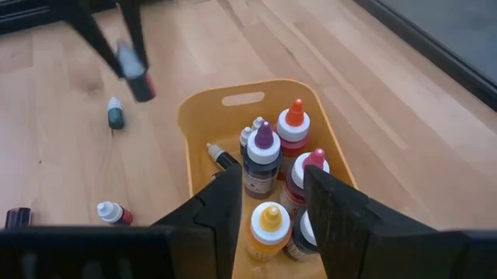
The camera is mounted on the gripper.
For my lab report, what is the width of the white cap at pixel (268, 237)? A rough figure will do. The white cap at pixel (268, 237) has a width of 0.03 m.
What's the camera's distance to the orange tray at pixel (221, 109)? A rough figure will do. Seen from the camera, the orange tray at pixel (221, 109) lies at a depth of 0.28 m.
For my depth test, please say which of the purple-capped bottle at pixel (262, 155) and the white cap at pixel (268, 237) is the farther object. Depth comparison of the purple-capped bottle at pixel (262, 155) and the white cap at pixel (268, 237): the farther is the purple-capped bottle.
